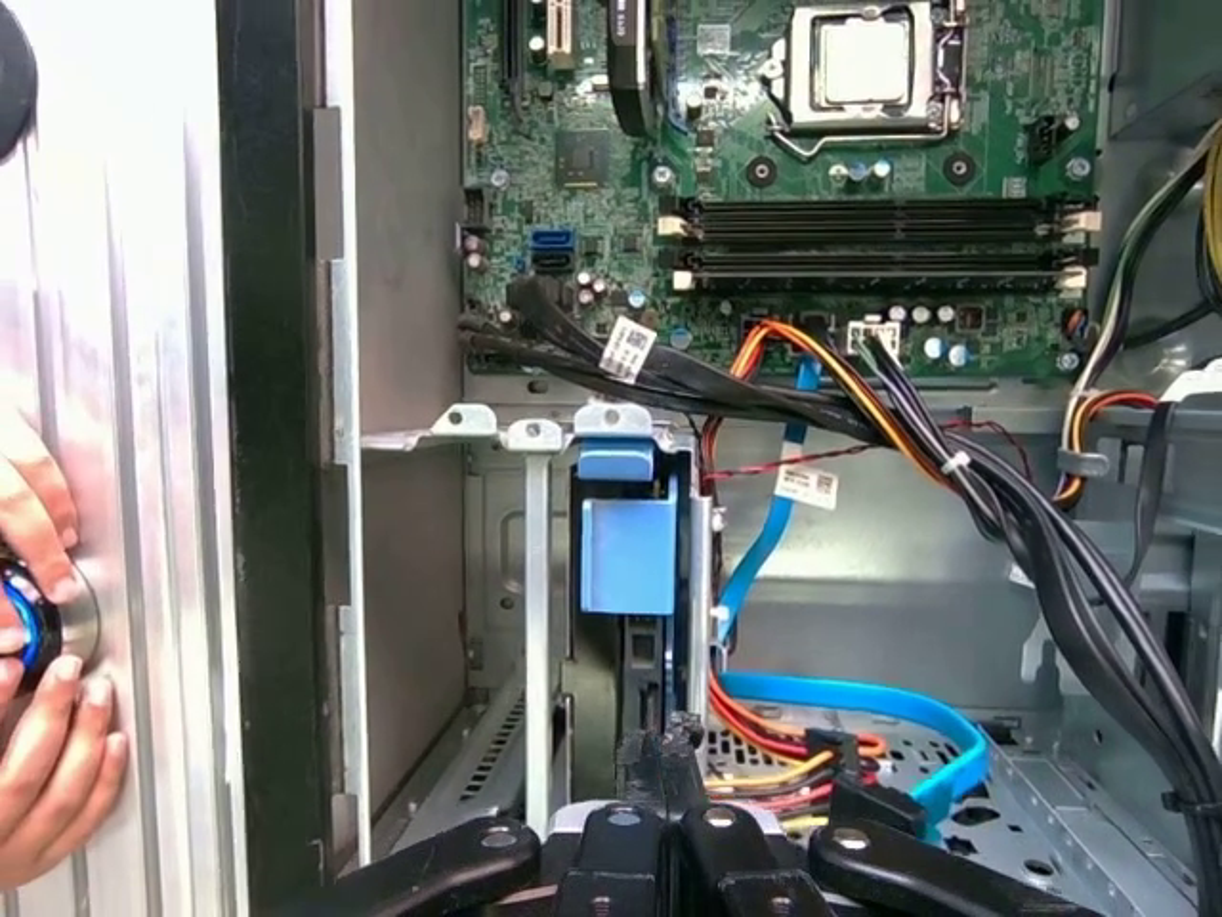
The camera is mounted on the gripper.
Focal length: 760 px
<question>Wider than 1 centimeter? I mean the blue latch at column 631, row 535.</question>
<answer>yes</answer>
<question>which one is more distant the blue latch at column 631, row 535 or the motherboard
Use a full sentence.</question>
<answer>Of the blue latch at column 631, row 535 and the motherboard, the more remote from the camera is the motherboard.</answer>
